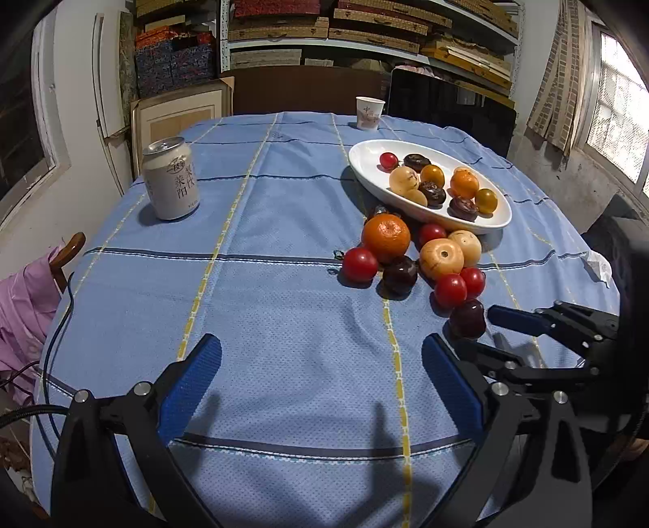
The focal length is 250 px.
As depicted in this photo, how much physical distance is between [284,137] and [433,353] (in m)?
0.495

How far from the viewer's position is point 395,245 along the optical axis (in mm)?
211

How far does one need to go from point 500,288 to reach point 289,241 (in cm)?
23.3

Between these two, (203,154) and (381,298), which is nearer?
(381,298)

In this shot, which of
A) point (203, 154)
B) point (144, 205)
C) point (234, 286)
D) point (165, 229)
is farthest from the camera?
point (203, 154)

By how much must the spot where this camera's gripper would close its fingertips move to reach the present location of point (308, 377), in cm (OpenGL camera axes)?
(-0.8, -3.8, -2.4)

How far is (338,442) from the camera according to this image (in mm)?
123

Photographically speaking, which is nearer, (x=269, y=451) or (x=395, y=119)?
(x=269, y=451)

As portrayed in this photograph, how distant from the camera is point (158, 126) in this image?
1019 mm

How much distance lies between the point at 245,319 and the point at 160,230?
0.543 feet

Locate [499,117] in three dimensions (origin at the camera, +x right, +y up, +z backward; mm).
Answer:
(1213, 1021, -1130)

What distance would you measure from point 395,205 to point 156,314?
25.8 centimetres

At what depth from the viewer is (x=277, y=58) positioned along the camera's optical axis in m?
0.994

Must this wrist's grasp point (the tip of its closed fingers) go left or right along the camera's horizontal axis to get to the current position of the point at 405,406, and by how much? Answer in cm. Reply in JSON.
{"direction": "right", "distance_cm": 5.6}

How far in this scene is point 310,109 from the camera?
117.3cm

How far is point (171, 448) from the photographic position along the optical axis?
0.104 meters

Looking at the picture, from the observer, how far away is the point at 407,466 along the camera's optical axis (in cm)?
10.9

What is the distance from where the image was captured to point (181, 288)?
19.6 cm

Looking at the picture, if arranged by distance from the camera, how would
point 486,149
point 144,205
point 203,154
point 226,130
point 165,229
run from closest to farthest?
point 165,229, point 144,205, point 203,154, point 226,130, point 486,149

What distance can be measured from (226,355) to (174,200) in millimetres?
190

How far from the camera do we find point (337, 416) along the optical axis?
0.136 m

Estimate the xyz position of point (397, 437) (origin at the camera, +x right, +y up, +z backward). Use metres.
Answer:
(0.048, -0.106, -0.125)

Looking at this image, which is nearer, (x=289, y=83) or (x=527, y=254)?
(x=527, y=254)

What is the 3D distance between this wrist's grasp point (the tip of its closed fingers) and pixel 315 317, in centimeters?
5.9

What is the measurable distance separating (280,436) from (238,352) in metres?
0.066

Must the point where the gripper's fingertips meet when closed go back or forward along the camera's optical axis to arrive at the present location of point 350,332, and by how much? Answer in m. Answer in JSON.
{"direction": "forward", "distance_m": 0.050}

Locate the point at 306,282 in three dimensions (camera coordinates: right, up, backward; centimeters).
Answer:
(-1.2, -1.3, -21.0)
